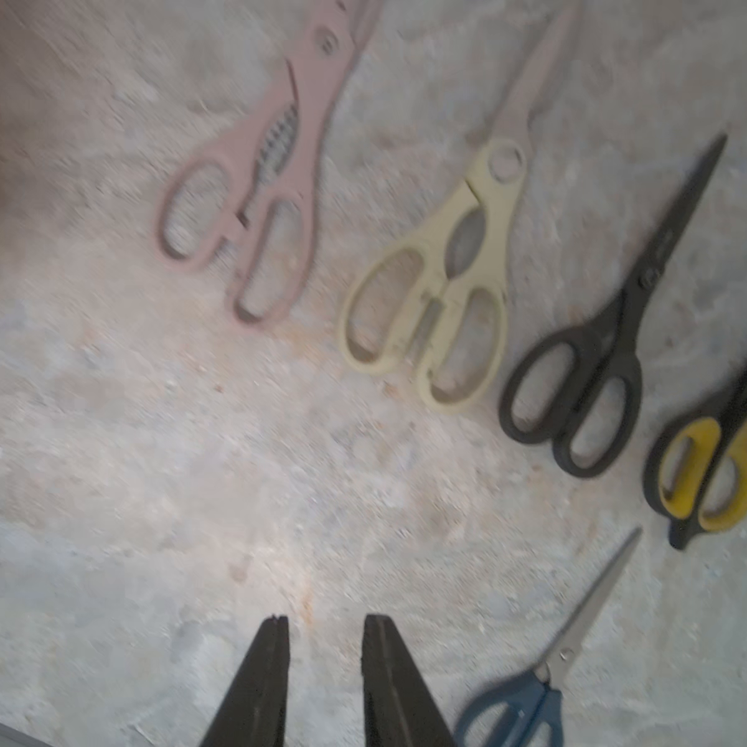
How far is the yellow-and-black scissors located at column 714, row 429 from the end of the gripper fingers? 245 mm
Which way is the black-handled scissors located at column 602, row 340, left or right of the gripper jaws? right
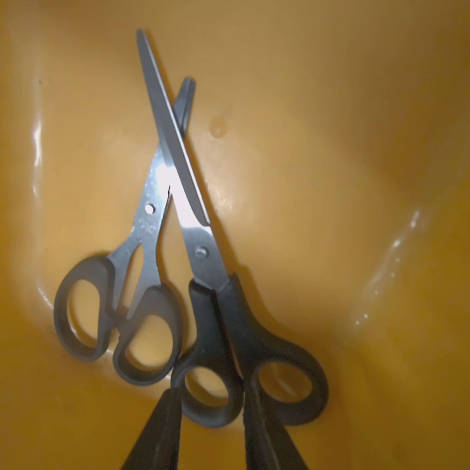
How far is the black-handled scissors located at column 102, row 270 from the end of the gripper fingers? 68 mm
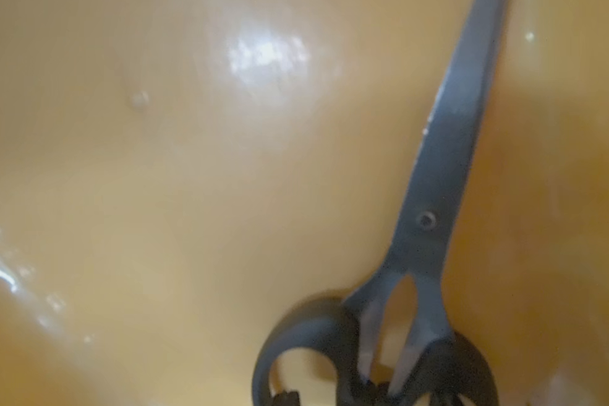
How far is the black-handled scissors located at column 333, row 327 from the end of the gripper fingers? 18 mm
